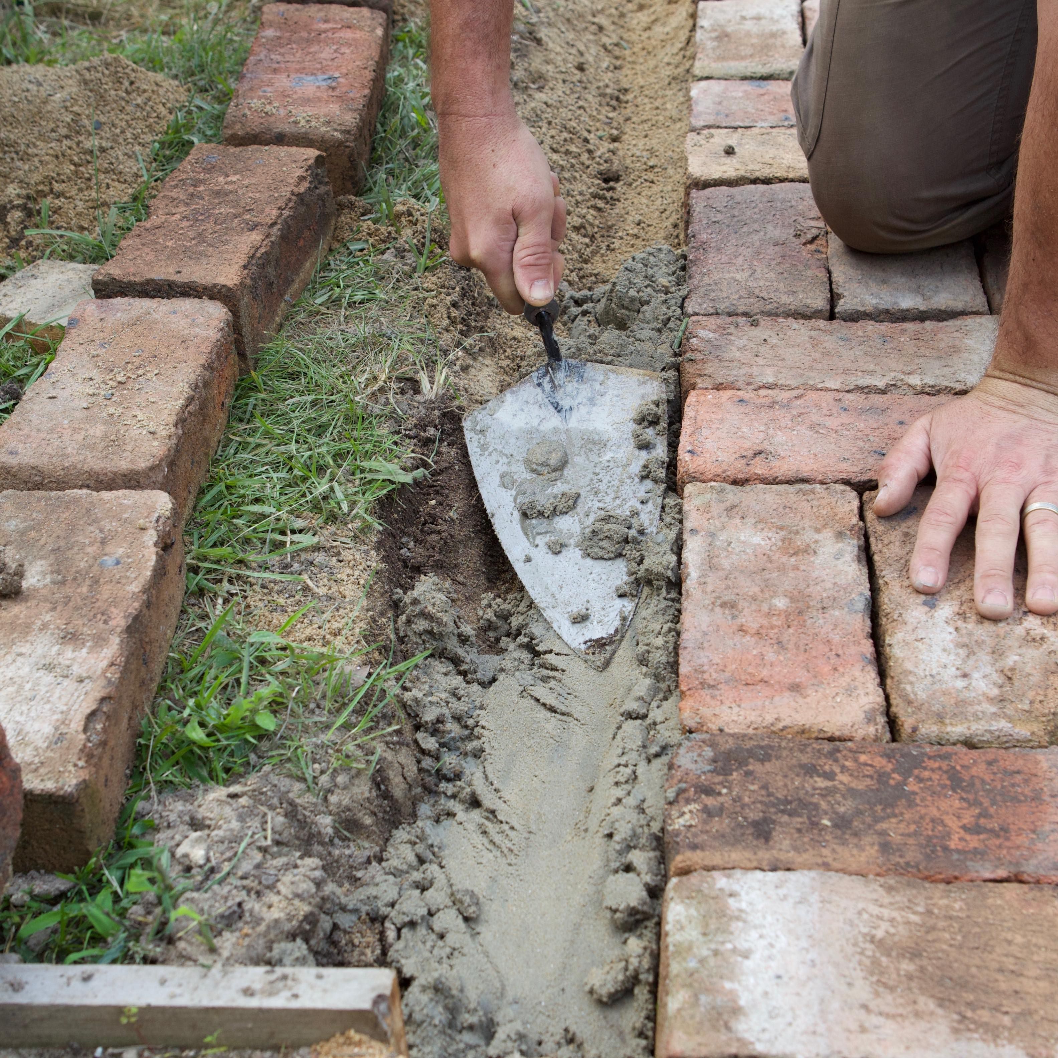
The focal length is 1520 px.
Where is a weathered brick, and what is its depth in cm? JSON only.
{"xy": [838, 354], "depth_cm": 109.9}
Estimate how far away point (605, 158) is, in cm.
143.6
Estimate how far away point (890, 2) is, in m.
1.14
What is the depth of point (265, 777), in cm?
86.2
